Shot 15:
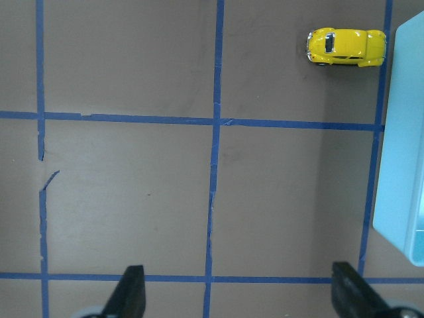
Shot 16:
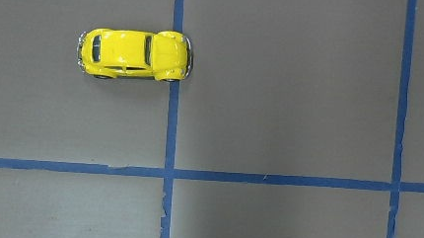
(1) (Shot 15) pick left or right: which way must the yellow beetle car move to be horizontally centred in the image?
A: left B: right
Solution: A
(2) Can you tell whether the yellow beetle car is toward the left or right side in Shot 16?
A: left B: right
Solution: A
